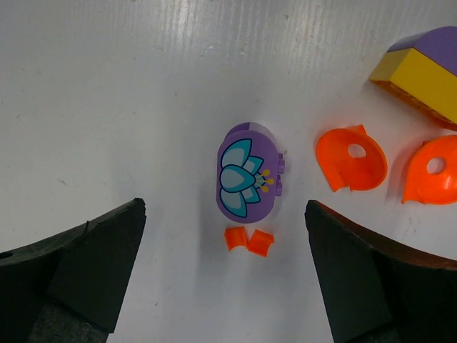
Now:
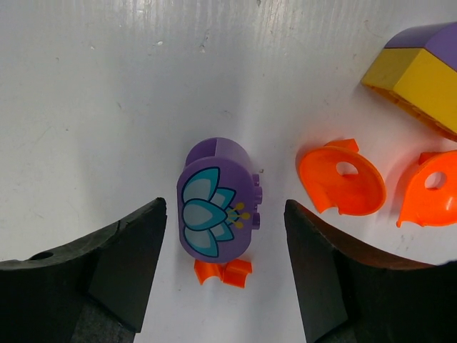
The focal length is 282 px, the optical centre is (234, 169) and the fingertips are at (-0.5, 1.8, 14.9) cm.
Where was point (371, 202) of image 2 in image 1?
[377, 178]
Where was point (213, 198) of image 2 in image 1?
[245, 165]
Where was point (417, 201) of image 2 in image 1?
[419, 181]
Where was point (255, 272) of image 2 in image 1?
[277, 243]
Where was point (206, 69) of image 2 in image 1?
[244, 67]
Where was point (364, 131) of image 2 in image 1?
[371, 120]
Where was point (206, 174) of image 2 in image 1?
[241, 144]
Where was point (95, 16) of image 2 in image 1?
[165, 27]
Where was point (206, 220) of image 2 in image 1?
[239, 183]
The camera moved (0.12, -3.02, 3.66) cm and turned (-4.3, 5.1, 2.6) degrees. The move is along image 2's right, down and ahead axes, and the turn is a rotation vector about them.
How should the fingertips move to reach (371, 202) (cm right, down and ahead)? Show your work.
In image 1: (377, 178)
Lens distortion: small
Without the rotation = (377, 178) rotated by (4.3, -5.1, -2.6) degrees = (347, 151)
Parallax in y = 151 - 202 = -51 px
Pixels from centre = 151 - 169 = -18 px
Depth = (focal length * move down - pixels from centre * move ahead) / parallax = (282 * (-3.02) - (-18) * 3.66) / (-51) = (-851.64 - (-65.88)) / (-51) = -785.76 / (-51) = 15.4 cm
Right of the camera = (x - centre x) * depth / focal length = (371 - 234) * 15.4 / 282 = 7.5 cm
Down from the camera = (y - centre y) * depth / focal length = (202 - 169) * 15.4 / 282 = 1.8 cm
From the fingertips = (right, down, depth) - fingertips = (7.5, 1.8, 15.4) - (-0.5, 1.8, 14.9) = (8.0, 0.0, 0.5) cm
Between the fingers? no
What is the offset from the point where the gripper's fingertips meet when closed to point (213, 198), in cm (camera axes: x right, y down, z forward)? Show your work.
In image 1: (245, 165)
Lens distortion: small
Without the rotation = (245, 165) rotated by (4.3, -5.1, -2.6) degrees = (219, 144)
Parallax in y = 144 - 198 = -54 px
Pixels from centre = 144 - 169 = -25 px
Depth = (focal length * move down - pixels from centre * move ahead) / parallax = (282 * (-3.02) - (-25) * 3.66) / (-54) = (-851.64 - (-91.5)) / (-54) = -760.14 / (-54) = 14.1 cm
Right of the camera = (x - centre x) * depth / focal length = (213 - 234) * 14.1 / 282 = -1.0 cm
Down from the camera = (y - centre y) * depth / focal length = (198 - 169) * 14.1 / 282 = 1.4 cm
From the fingertips = (right, down, depth) - fingertips = (-1.0, 1.4, 14.1) - (-0.5, 1.8, 14.9) = (-0.5, -0.4, -0.8) cm
Between the fingers? yes
